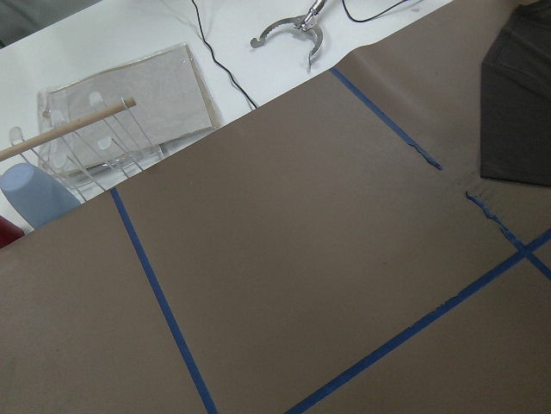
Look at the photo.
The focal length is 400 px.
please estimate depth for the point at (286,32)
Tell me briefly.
About 887 mm.
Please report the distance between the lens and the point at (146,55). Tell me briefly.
I'd estimate 910 mm.
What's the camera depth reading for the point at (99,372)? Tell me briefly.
Maybe 479 mm.
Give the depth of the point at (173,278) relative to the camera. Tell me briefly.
It's 525 mm away.
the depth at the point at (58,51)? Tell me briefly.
It's about 968 mm away.
